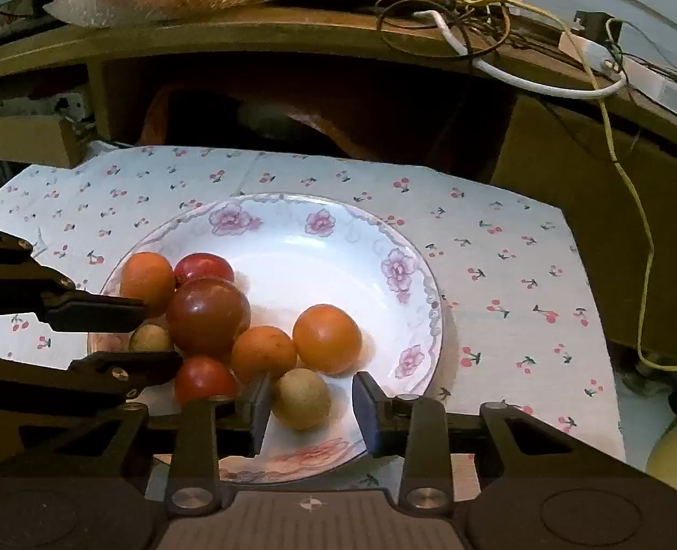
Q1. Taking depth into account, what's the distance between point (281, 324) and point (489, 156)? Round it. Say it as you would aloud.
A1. twenty-five centimetres

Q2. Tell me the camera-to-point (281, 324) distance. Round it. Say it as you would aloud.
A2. twenty-two centimetres

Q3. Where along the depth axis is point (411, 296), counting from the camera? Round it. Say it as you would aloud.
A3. twenty-one centimetres

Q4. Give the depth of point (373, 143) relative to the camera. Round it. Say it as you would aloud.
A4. thirty-eight centimetres

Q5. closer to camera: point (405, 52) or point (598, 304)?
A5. point (405, 52)

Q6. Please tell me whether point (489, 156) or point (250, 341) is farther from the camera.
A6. point (489, 156)

